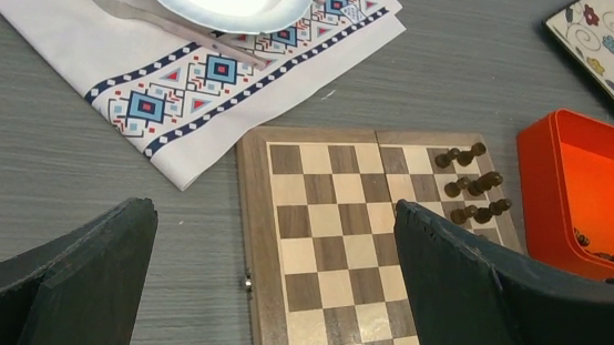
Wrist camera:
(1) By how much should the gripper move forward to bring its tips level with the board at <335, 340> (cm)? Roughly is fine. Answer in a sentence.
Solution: In the pointing direction, the distance still to close between the jaws and the board at <335, 340> is 3 centimetres.
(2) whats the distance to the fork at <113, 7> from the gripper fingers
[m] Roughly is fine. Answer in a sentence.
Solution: The fork at <113, 7> lies roughly 0.38 metres from the fingertips.
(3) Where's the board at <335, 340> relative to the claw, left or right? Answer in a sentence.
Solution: To bring the tool in line with the board at <335, 340>, nudge it right.
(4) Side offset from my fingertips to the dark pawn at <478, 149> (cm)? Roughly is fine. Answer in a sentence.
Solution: To line the gripper up with the dark pawn at <478, 149>, it needs to move 21 centimetres right.
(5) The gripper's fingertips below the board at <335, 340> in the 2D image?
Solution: No.
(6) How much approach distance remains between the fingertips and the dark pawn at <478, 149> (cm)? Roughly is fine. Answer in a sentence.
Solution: Moving straight along its axis, the tool tip reaches the level of the dark pawn at <478, 149> after 21 centimetres.
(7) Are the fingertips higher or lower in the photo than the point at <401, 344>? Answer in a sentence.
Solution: The fingertips are higher in the photo.
